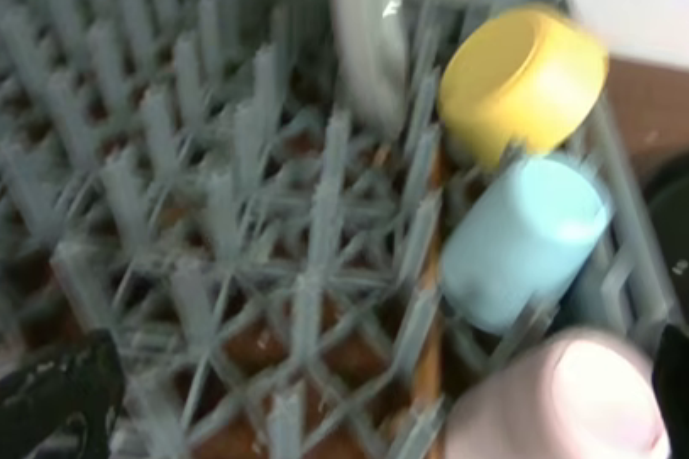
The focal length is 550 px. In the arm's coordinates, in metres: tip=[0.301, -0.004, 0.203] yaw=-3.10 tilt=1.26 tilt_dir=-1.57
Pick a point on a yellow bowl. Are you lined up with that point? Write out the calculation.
Yellow bowl: pixel (529, 68)
Spot straight below the gripper: below the picture
Offset right in the picture: about 0.097 m
Offset up in the picture: about 0.239 m
Picture right, in the arm's axes = (cos(yaw), sin(yaw)) = (cos(-3.10), sin(-3.10)) = (-0.999, -0.042)
Picture up, in the arm's axes = (-sin(yaw), cos(yaw)) = (0.042, -0.999)
Move = offset right * picture right + offset up * picture up = 0.097 * (-0.999, -0.042) + 0.239 * (0.042, -0.999) = (-0.087, -0.243) m
Target = tip + move = (0.301, -0.004) + (-0.087, -0.243) = (0.214, -0.247) m
Length of the move = sqrt((-0.087)^2 + (-0.243)^2) = 0.258 m
Lined up (within 0.02 m)? 0.258 >= 0.02, so no
